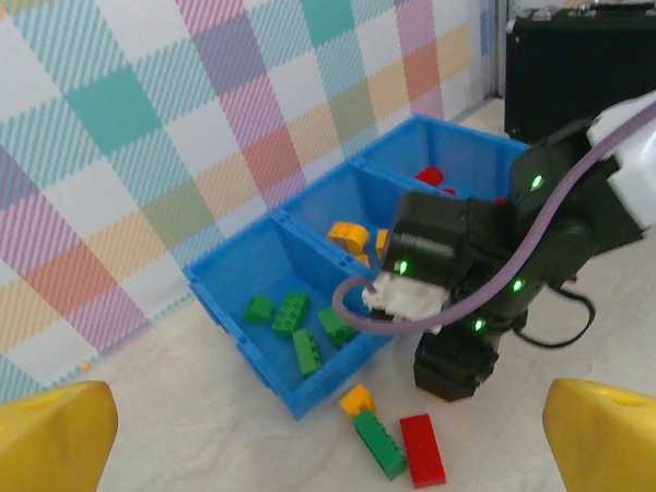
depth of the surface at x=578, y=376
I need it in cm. about 45.4cm
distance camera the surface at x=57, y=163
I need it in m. about 0.534m
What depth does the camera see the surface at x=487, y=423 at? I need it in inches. about 17.5in
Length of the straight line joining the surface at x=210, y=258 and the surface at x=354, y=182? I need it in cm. about 25.0cm
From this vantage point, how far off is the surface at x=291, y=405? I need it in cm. about 45.1cm
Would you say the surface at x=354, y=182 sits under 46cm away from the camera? no
